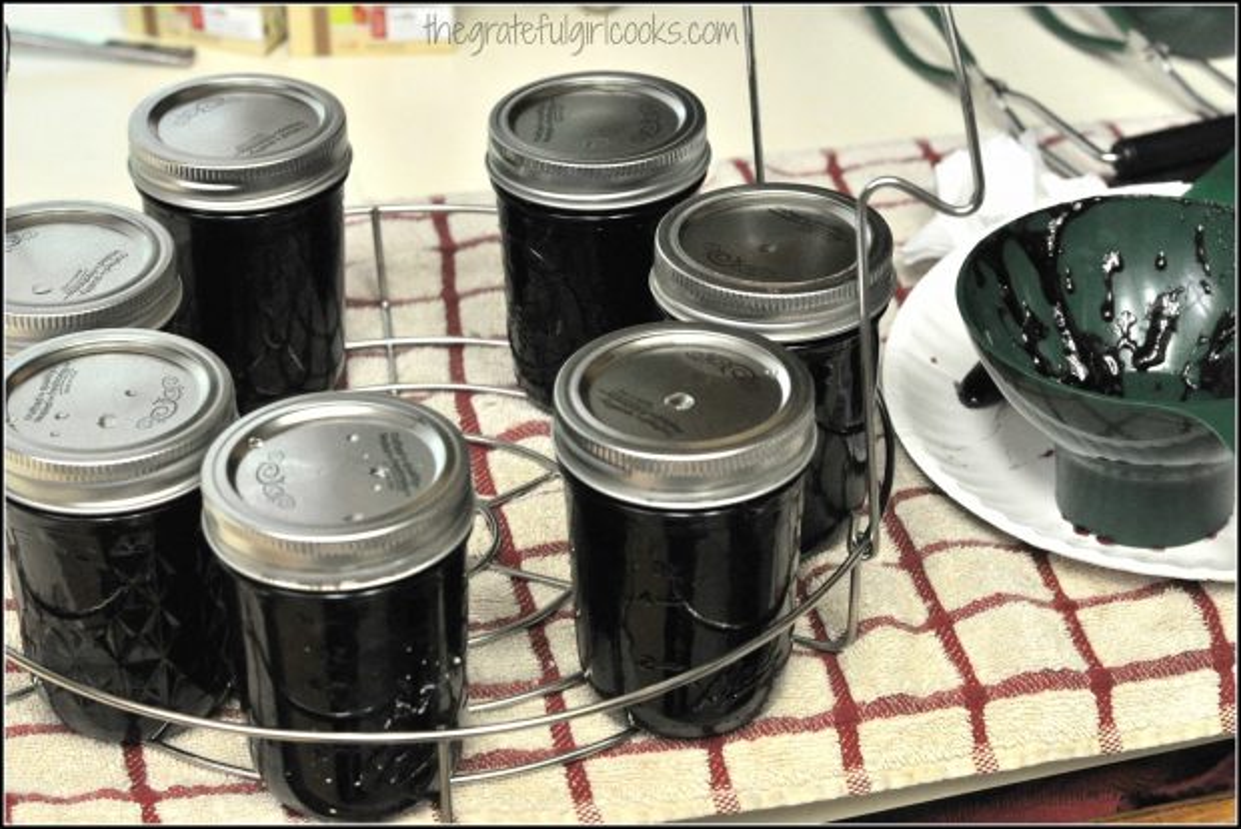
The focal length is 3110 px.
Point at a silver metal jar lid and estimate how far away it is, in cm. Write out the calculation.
Location: (337, 491)
Endpoints: (203, 501), (469, 481)
Apparent size = sqrt((469 - 203)^2 + (501 - 481)^2) = 267 px
Real size: about 7.0 cm
Distance = focal length * real size / apparent size = 3110 * 7.0 / 267 = 81.5 cm
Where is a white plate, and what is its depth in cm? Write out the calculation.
Location: (1001, 443)
Endpoints: (889, 339), (1233, 579)
Apparent size = sqrt((1233 - 889)^2 + (579 - 339)^2) = 419 px
Real size: about 13.3 cm
Distance = focal length * real size / apparent size = 3110 * 13.3 / 419 = 98.7 cm
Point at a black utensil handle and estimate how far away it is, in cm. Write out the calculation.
Location: (1173, 149)
Endpoints: (1115, 165), (1235, 129)
Apparent size = sqrt((1235 - 1115)^2 + (165 - 129)^2) = 125 px
Real size: about 4.4 cm
Distance = focal length * real size / apparent size = 3110 * 4.4 / 125 = 109.5 cm
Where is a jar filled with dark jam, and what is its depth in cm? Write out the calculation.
Location: (347, 589)
Endpoints: (331, 393), (359, 817)
Apparent size = sqrt((359 - 331)^2 + (817 - 393)^2) = 425 px
Real size: about 11.2 cm
Distance = focal length * real size / apparent size = 3110 * 11.2 / 425 = 82.0 cm
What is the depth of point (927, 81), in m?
1.299
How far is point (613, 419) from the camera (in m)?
0.841
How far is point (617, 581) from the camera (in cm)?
84.4
